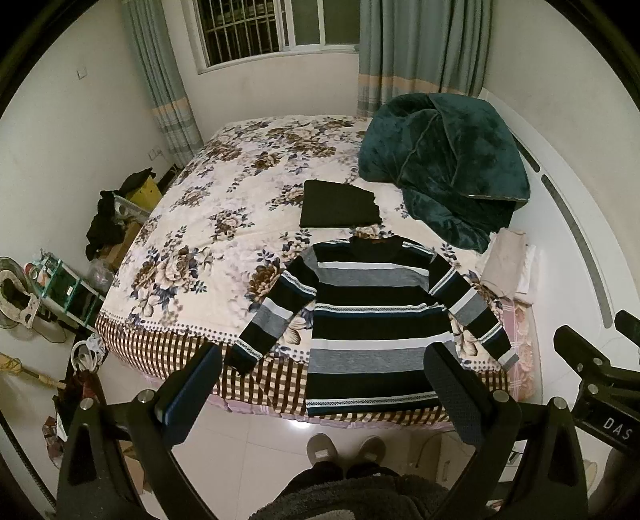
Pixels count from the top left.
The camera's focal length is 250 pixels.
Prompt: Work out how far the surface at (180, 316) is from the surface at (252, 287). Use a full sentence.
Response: The 3D distance between the surface at (180, 316) and the surface at (252, 287) comes to 0.271 m.

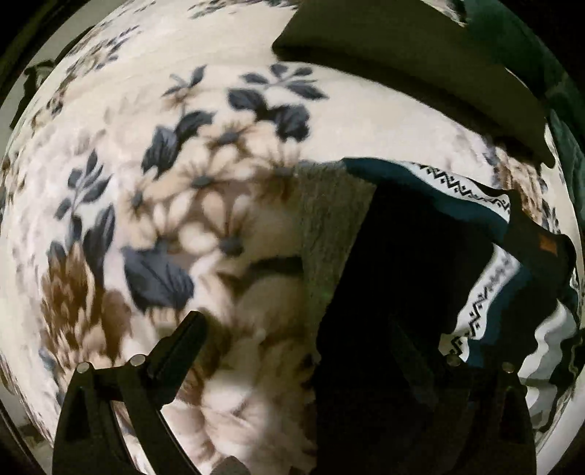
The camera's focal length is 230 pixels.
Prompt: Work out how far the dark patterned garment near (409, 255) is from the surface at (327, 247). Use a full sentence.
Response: The 3D distance between the dark patterned garment near (409, 255) and the surface at (327, 247) comes to 0.041 m.

